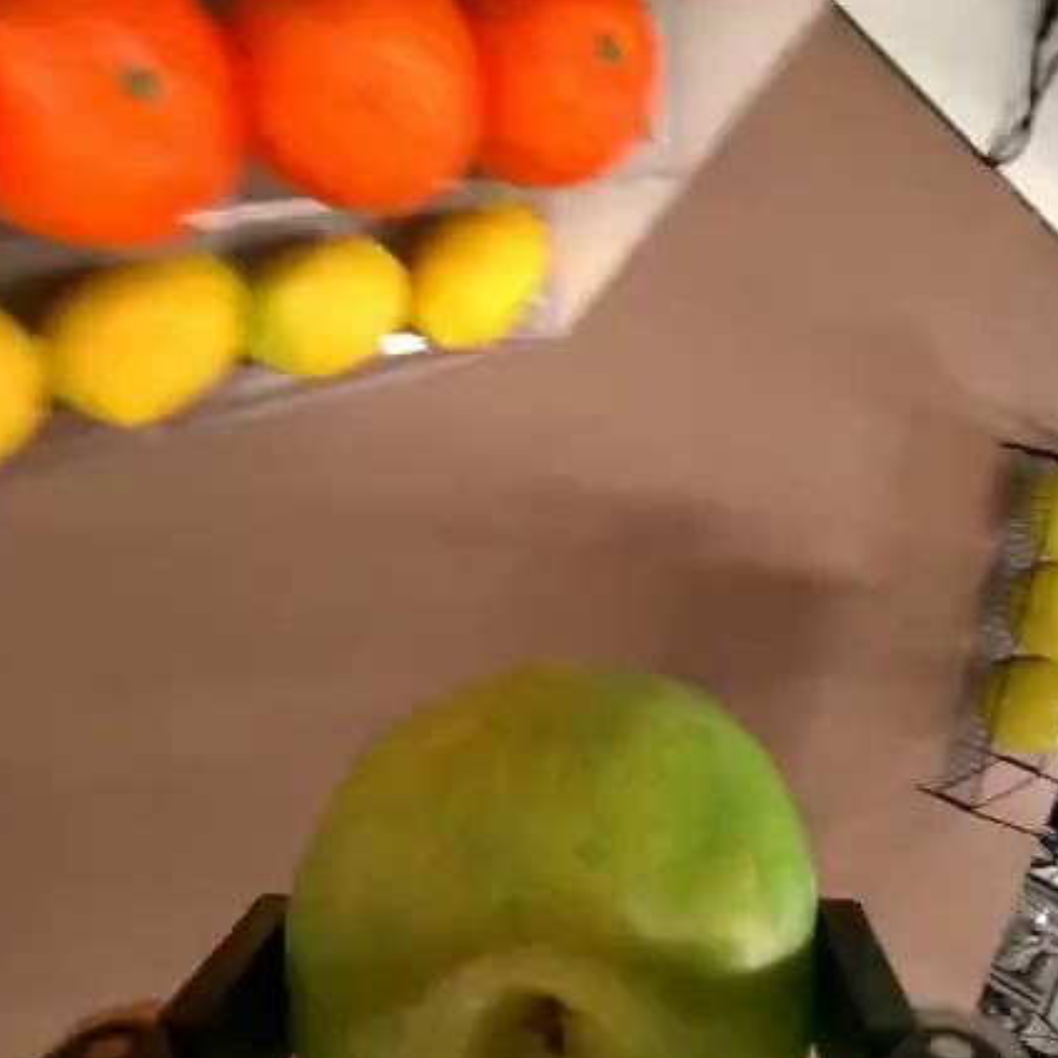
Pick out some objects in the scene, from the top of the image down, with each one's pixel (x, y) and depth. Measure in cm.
yellow lemon: [477, 273]; 41.7 cm
yellow lemon: [323, 308]; 38.4 cm
yellow lemon: [133, 343]; 34.4 cm

